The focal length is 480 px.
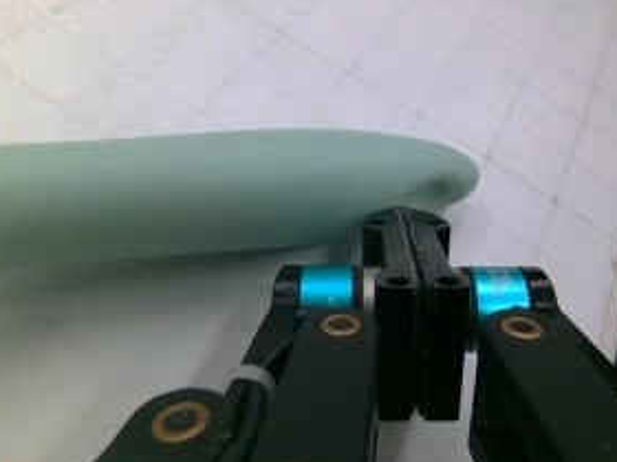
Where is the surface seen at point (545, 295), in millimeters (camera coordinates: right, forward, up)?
(40, 78, -11)

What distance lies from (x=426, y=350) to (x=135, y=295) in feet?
0.194

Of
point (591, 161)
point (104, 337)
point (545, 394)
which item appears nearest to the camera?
point (545, 394)

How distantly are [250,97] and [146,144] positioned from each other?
0.045m

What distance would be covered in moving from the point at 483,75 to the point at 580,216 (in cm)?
5.6

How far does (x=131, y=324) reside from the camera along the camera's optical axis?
0.097 m

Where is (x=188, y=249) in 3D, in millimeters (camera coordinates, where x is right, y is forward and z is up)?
(-24, 99, -4)

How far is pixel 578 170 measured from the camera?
142mm

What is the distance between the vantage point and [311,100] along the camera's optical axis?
0.435 ft

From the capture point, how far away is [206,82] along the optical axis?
0.419ft

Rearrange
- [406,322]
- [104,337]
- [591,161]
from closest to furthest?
[406,322] → [104,337] → [591,161]

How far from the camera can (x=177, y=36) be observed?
0.133 meters

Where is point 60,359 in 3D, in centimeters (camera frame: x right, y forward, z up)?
(-4.5, 9.2, -2.4)

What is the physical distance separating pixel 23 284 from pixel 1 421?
0.081 ft

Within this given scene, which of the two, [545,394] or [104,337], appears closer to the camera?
[545,394]

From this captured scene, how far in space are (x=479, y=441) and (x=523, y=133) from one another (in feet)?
0.346

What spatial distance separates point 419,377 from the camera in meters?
0.078

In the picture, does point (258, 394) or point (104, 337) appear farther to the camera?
point (104, 337)

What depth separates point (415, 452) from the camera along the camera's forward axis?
9.9 centimetres

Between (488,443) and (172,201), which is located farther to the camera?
(172,201)

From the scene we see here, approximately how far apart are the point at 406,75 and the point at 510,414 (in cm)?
11.2

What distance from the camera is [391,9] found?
15.8cm

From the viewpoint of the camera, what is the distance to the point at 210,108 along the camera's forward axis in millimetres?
124
